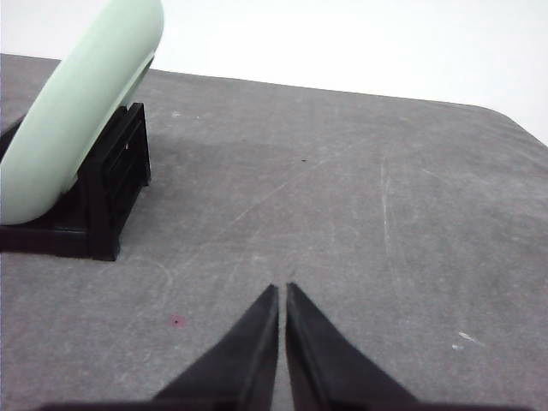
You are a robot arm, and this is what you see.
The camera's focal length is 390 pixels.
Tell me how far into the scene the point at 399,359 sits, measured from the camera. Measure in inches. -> approximately 9.6 inches
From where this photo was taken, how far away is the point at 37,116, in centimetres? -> approximately 19.4 centimetres
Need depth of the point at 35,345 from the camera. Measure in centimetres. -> approximately 22.4 centimetres
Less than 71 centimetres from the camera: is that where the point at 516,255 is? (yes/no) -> yes
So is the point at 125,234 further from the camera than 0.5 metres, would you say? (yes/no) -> no
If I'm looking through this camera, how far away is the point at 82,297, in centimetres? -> approximately 25.7 centimetres
